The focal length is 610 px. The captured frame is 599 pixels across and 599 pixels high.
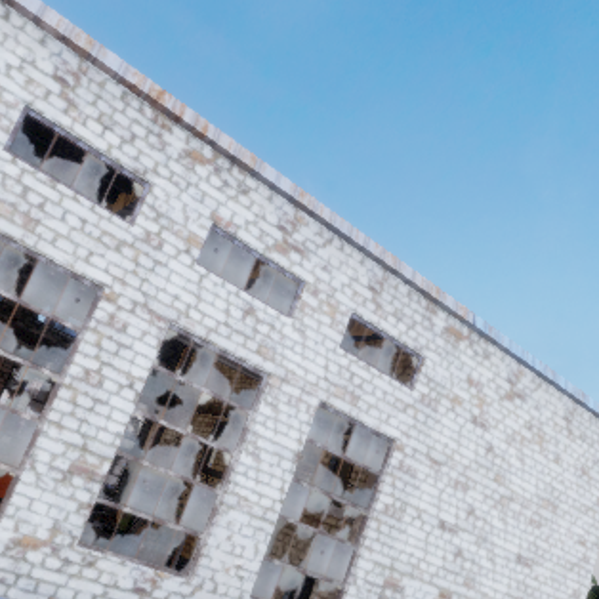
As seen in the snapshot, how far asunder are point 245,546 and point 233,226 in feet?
24.8

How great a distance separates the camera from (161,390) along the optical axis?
31020 mm

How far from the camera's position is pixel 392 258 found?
17.0 meters

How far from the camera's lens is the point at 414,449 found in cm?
1719

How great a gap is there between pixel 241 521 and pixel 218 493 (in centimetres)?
90

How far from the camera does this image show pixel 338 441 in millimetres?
20057

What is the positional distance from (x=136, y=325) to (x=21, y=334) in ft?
56.9

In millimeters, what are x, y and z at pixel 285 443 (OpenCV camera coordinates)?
(-391, 3574, 14738)

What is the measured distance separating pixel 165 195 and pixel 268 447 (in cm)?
631

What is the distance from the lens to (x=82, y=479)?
1181 cm

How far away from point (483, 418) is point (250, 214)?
966cm

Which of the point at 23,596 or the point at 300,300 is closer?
the point at 23,596

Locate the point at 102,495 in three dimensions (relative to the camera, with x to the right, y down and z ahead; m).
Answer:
(-9.23, 9.12, 26.74)

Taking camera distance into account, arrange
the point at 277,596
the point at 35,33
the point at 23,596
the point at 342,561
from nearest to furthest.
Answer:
the point at 23,596
the point at 35,33
the point at 342,561
the point at 277,596

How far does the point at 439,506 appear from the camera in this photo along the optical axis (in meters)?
17.5

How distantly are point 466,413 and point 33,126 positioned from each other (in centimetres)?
1472

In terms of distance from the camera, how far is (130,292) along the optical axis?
506 inches

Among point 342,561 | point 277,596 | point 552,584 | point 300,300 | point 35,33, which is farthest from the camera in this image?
point 552,584

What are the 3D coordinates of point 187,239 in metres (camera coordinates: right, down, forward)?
(-2.56, -1.30, 13.78)

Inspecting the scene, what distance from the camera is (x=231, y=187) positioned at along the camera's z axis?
47.8 feet

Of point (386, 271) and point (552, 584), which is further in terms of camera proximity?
point (552, 584)

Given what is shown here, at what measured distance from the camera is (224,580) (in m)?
13.4

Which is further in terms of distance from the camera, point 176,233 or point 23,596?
point 176,233
